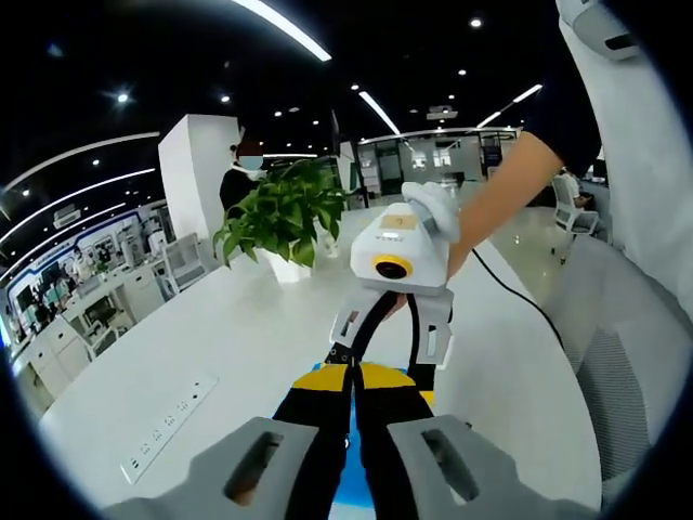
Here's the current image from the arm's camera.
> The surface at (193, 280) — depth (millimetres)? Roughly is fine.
2017 millimetres.
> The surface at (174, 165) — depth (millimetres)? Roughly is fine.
2368 millimetres.
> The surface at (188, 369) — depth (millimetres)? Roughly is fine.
341 millimetres.
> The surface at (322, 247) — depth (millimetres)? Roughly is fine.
953 millimetres.
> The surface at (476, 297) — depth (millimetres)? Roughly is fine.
416 millimetres.
